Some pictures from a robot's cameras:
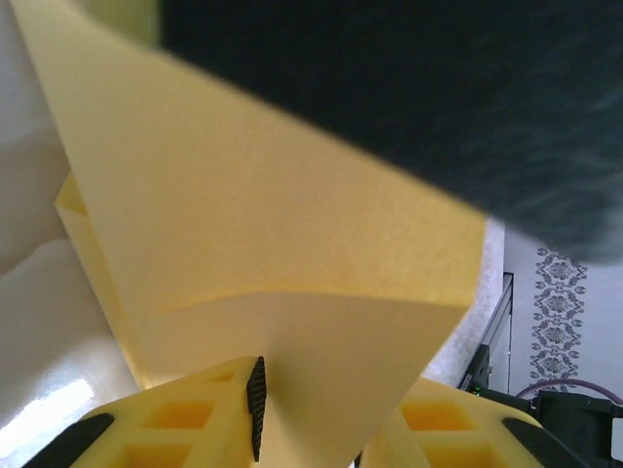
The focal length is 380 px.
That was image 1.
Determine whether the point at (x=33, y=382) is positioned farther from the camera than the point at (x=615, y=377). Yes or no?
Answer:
no
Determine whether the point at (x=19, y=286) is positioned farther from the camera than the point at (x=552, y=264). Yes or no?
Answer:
no
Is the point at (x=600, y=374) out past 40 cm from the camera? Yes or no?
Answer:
yes
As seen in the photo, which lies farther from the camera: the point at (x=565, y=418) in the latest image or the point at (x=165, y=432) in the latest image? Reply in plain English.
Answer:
It would be the point at (x=565, y=418) in the latest image.
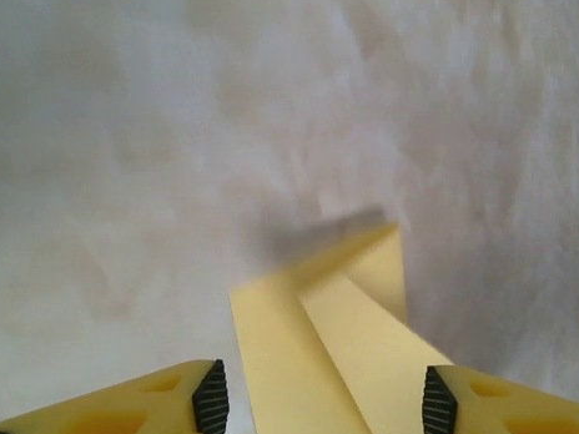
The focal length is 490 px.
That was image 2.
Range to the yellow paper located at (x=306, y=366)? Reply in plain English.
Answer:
20.2 cm from the camera.
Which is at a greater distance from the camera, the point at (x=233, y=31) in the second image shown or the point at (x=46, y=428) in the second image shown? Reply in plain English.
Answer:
The point at (x=233, y=31) in the second image shown is farther.
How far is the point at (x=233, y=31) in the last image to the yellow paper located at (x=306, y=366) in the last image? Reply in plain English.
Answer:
About 13.2 cm.
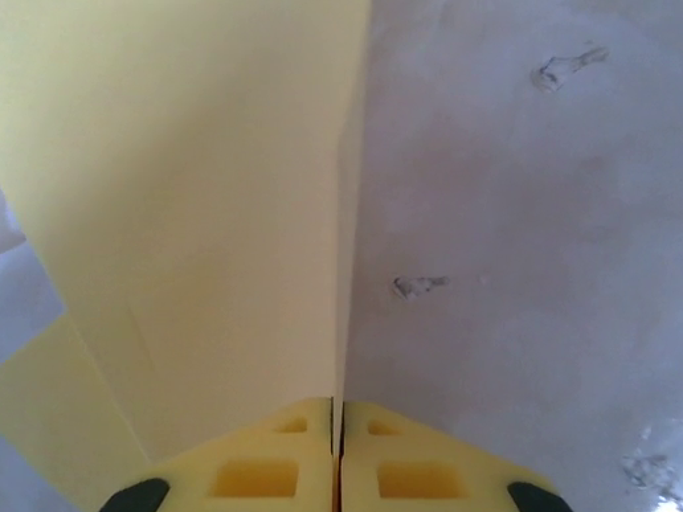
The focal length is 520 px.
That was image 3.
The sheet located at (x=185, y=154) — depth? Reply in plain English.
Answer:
The sheet located at (x=185, y=154) sits about 12.9 cm away.
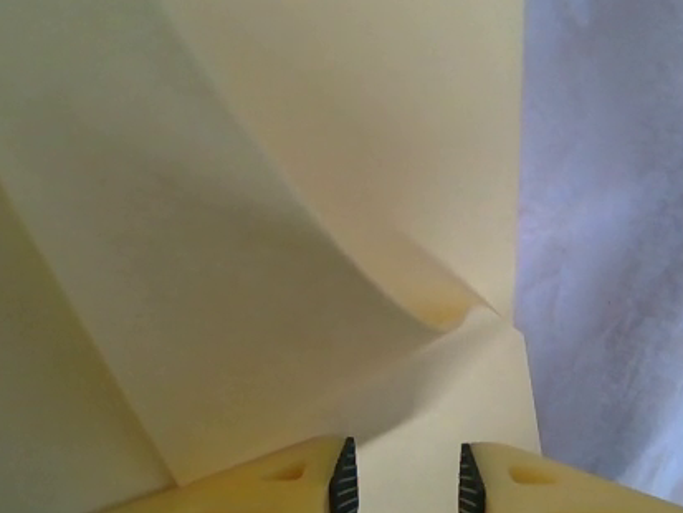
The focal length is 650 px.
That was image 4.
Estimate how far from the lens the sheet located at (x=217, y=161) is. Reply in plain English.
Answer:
Roughly 7.0 cm.
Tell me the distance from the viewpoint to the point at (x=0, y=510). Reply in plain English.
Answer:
Around 6.7 cm.
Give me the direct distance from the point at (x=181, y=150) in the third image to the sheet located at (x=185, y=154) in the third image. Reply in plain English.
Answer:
Around 0.2 cm, point to point.
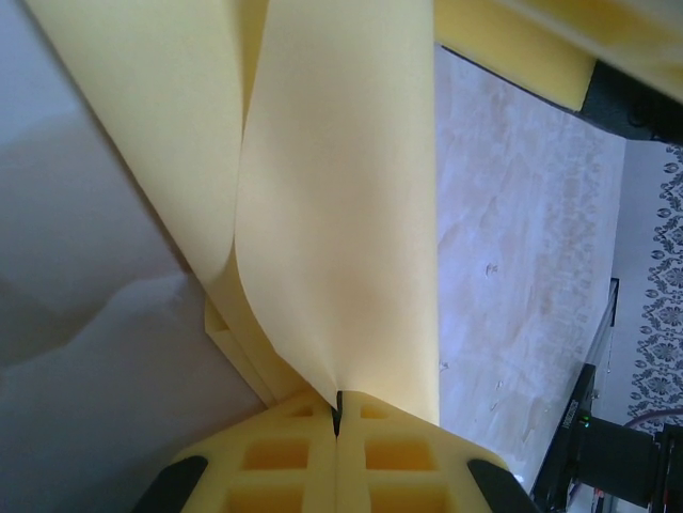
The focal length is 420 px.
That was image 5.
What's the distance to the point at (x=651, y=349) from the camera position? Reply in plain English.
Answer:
That's 61.5 cm.
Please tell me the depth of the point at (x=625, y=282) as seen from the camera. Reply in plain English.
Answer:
60.5 cm, roughly.
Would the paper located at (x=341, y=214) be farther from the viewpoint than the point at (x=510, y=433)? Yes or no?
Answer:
no
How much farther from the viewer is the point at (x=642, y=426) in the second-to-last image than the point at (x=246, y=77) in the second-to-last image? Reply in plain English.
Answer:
11.4 cm more distance.
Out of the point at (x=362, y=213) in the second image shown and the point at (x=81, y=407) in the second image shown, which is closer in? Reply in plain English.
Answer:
Going with the point at (x=81, y=407) in the second image shown.
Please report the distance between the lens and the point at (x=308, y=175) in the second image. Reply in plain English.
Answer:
The depth is 19.8 cm.
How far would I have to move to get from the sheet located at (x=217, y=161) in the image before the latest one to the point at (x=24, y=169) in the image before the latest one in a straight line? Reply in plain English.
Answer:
That's roughly 1.9 cm.
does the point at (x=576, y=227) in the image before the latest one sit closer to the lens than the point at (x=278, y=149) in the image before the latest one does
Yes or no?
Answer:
no
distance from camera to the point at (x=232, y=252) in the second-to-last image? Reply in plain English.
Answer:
Maybe 7.4 cm.
